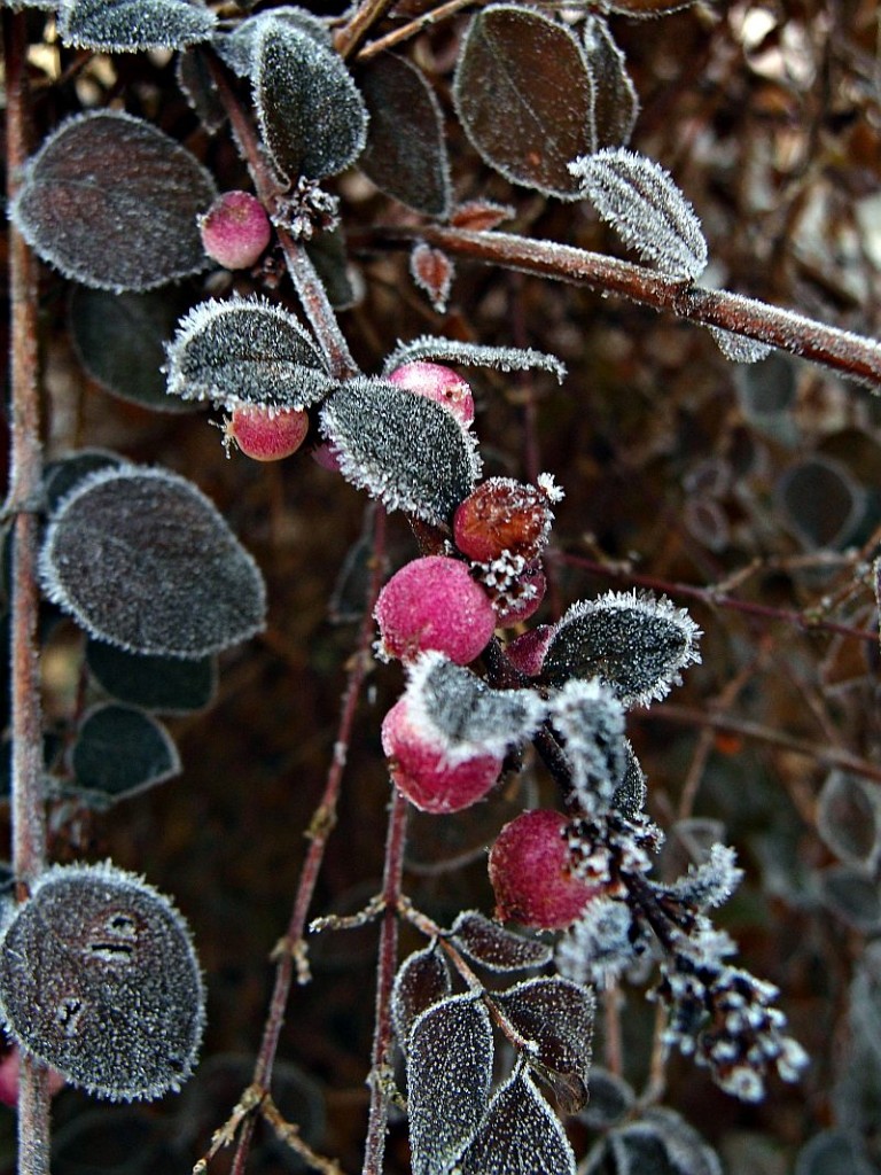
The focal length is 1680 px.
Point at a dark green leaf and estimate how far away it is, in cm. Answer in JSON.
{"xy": [115, 204], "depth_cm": 15.7}
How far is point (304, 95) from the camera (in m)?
0.145
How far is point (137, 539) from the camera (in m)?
0.167
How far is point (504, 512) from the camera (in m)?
0.121
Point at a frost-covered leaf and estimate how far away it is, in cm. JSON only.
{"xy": [150, 567], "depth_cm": 16.6}
